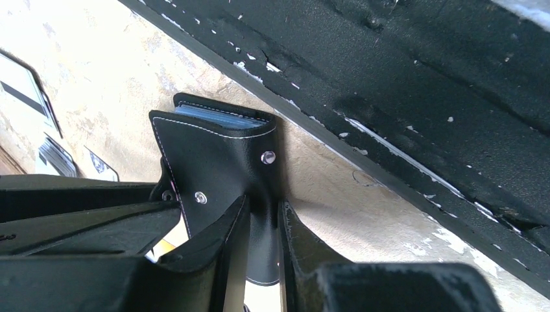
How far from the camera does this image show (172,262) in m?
0.066

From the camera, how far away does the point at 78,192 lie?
0.151 meters

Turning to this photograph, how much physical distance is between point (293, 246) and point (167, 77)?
123 mm

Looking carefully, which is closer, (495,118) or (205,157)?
(495,118)

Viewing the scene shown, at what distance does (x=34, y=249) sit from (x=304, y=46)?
0.127 meters

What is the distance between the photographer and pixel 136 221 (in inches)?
5.71

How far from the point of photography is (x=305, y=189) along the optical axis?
0.139 meters

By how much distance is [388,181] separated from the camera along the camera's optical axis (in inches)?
4.41

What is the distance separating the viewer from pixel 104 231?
131 millimetres

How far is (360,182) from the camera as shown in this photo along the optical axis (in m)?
0.120

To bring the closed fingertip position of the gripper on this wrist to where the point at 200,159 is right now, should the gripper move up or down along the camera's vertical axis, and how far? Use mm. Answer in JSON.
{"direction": "up", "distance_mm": 24}

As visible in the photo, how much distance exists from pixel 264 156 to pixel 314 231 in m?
0.052

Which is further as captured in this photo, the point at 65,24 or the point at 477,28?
the point at 65,24

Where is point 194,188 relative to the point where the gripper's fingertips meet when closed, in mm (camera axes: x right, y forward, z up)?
(-43, 17, 7)

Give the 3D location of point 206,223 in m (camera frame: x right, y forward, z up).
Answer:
(-0.047, 0.180, -0.042)

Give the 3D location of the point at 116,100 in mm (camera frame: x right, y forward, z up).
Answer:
(-118, 200, 42)

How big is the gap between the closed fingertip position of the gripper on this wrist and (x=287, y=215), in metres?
0.038

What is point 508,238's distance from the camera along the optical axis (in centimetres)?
9.4

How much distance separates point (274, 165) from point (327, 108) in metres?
0.040

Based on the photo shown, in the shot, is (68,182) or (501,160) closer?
(501,160)

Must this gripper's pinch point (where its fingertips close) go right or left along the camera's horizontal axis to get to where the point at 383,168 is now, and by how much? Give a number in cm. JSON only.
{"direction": "right", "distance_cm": 4.8}

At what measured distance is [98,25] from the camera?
6.66 inches

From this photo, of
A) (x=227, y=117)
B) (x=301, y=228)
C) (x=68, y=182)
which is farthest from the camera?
(x=68, y=182)

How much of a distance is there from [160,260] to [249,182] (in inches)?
2.77

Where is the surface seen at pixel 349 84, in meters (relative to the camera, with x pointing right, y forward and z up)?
(0.025, 0.099, 0.026)

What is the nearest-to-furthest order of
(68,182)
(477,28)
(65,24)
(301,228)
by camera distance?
(477,28) → (301,228) → (68,182) → (65,24)

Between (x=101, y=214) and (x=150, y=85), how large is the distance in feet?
0.262
